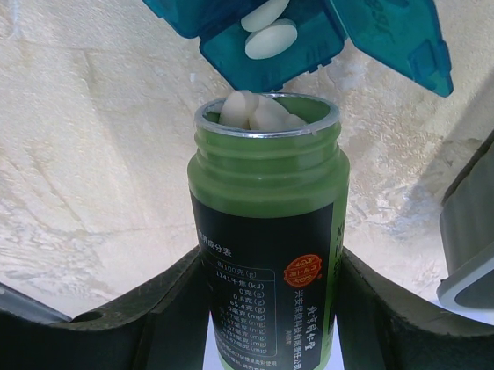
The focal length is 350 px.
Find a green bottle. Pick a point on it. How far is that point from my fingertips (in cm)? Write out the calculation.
Where the fingertips would meet: pixel (273, 249), depth ≈ 14.9 cm
Green bottle: pixel (268, 191), depth ≈ 8.9 cm
Forward = object depth − fingertip depth = 8.9 − 14.9 = -6.0 cm
Right of the fingertips ≈ -0.1 cm
Down from the fingertips ≈ -2.2 cm
Straight-line distance = √(forward² + right² + down²) = √((-6.0)² + (-0.1)² + (-2.2)²) = 6.4 cm
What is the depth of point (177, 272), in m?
0.105
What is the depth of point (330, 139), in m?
0.091
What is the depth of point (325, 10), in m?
0.094
